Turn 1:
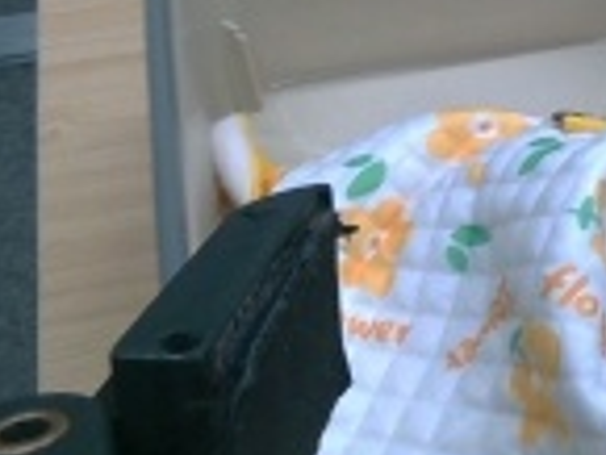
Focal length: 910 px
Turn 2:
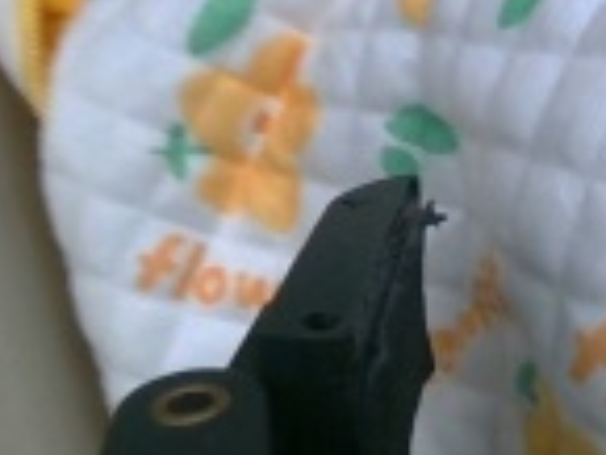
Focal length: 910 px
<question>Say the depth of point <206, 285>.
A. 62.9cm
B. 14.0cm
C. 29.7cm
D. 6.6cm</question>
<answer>B.</answer>
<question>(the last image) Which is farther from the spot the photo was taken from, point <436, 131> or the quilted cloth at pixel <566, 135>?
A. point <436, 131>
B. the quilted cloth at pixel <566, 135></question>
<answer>A.</answer>
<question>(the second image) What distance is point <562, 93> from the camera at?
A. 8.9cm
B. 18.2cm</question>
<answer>A.</answer>
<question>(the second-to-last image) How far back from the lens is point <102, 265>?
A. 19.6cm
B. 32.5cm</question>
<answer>B.</answer>
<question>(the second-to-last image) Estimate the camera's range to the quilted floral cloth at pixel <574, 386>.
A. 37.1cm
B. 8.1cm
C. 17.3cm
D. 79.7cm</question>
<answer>C.</answer>
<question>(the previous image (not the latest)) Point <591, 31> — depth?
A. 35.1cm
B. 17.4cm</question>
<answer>A.</answer>
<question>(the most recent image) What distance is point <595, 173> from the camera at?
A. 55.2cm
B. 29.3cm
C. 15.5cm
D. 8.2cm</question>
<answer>D.</answer>
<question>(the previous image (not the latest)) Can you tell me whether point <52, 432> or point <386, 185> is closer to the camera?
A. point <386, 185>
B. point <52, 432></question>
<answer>B.</answer>
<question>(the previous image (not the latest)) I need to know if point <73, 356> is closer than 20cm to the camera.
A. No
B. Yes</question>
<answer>A.</answer>
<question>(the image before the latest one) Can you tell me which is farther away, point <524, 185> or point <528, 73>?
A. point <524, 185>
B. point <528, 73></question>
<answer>B.</answer>
